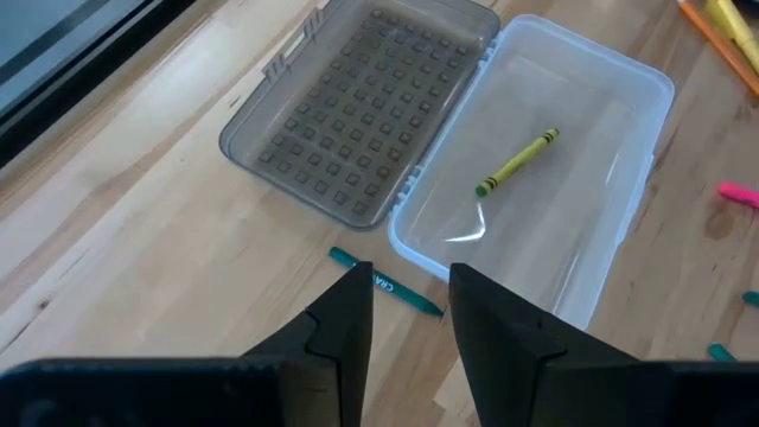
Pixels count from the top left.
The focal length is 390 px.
Project the centers of the single yellow-green crayon @ (517, 163) and the small teal crayon @ (386, 285) onto the image's horizontal axis. Which end of the resulting interval, right or left, comes from the small teal crayon @ (386, 285)?
left

In the horizontal range covered by the small teal crayon @ (386, 285) and the single yellow-green crayon @ (517, 163), is the small teal crayon @ (386, 285) at the right or left end?
left

